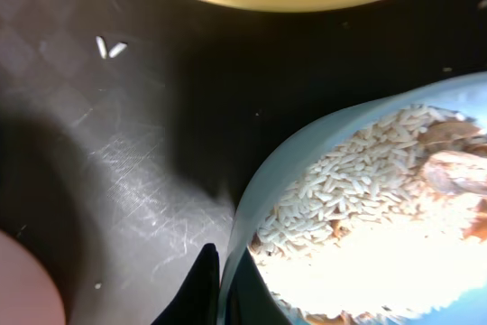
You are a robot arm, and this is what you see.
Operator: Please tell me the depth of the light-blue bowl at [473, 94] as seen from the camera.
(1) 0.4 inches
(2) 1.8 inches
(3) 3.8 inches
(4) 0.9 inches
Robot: (3) 3.8 inches
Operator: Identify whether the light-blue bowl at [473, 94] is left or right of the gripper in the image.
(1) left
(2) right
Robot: (2) right
